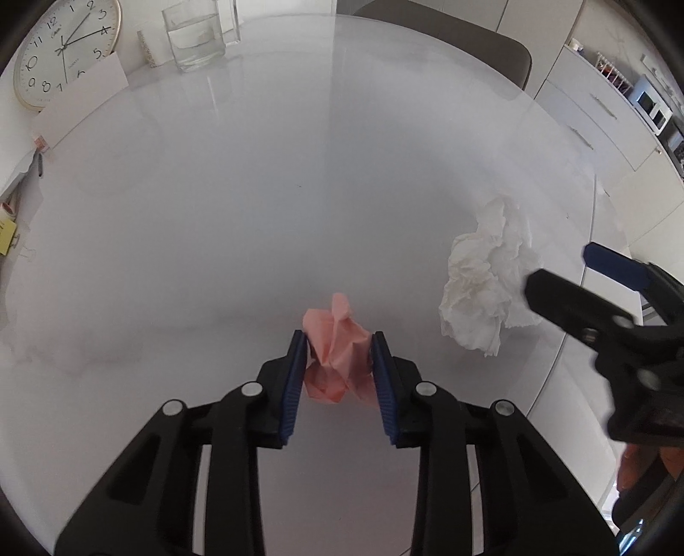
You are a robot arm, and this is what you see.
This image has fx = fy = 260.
Question: What's the camera's distance to the point at (520, 334)?
A) 278 millimetres B) 142 millimetres C) 73 millimetres D) 545 millimetres
Answer: B)

Question: Where along the depth axis is the point at (252, 218), counting from the camera?
A) 159 millimetres B) 303 millimetres
Answer: A)

Question: The point at (197, 190) or the point at (223, 300), farther from camera?
A) the point at (223, 300) B) the point at (197, 190)
Answer: B)

